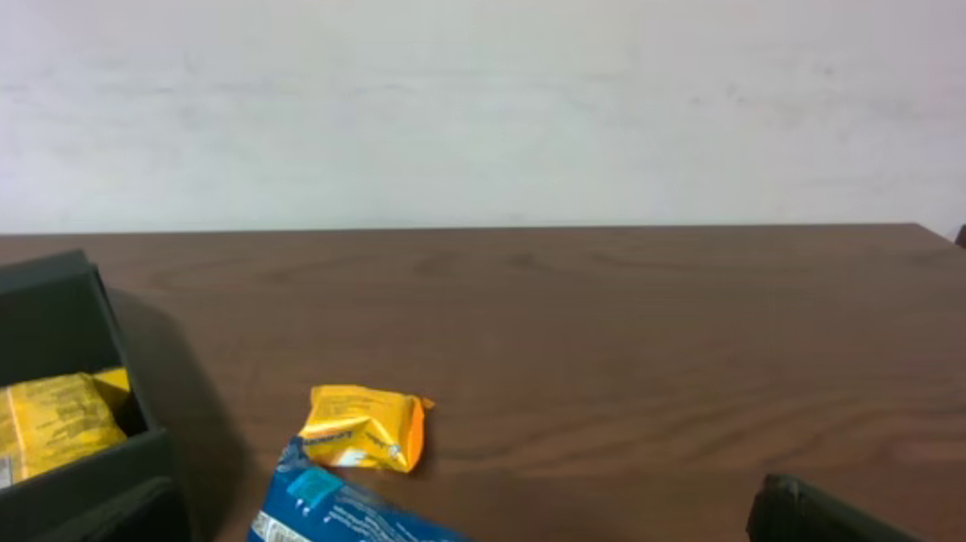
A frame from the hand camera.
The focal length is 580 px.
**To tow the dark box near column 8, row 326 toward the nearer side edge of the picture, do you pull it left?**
yes

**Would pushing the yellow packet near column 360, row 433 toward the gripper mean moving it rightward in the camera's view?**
yes

